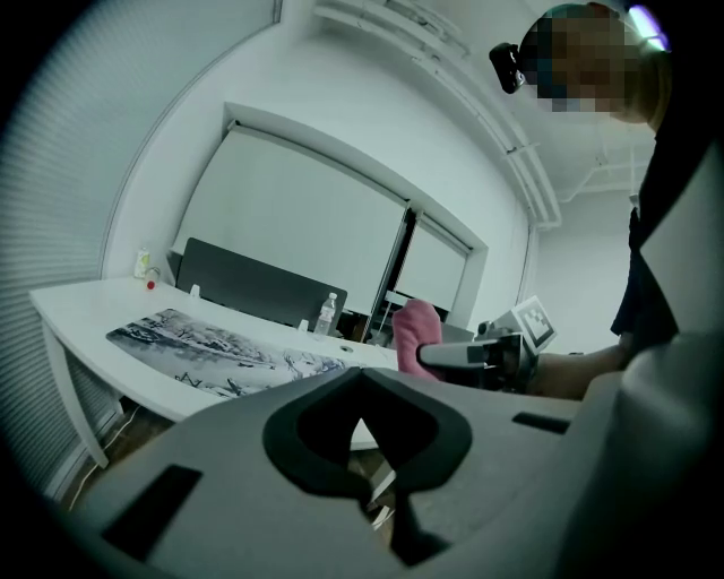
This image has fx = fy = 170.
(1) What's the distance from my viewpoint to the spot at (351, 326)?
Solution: Close to 1416 mm.
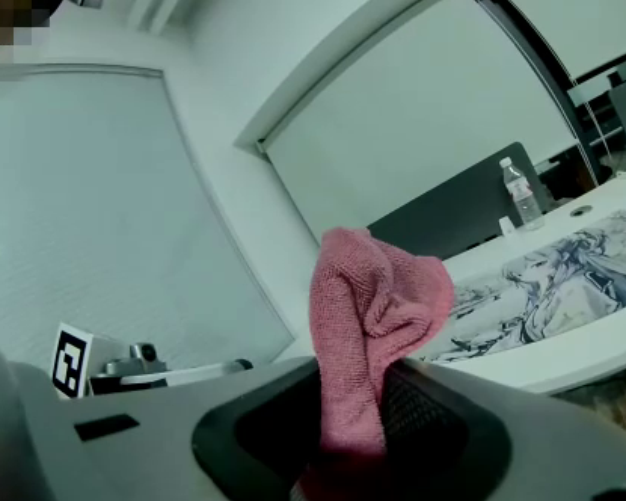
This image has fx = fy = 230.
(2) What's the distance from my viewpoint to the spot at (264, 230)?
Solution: Close to 1116 mm.
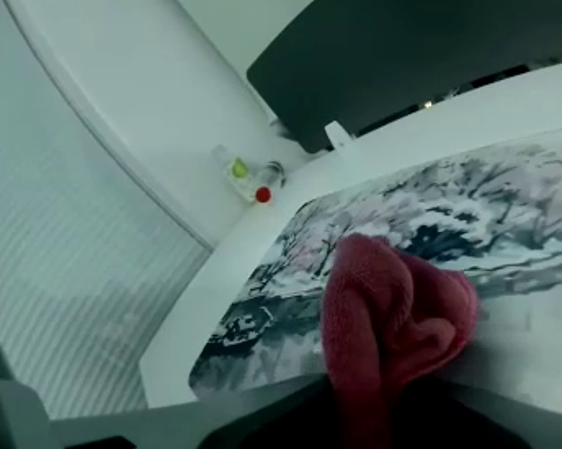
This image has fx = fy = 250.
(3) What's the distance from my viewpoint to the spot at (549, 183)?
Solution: Close to 97 mm.
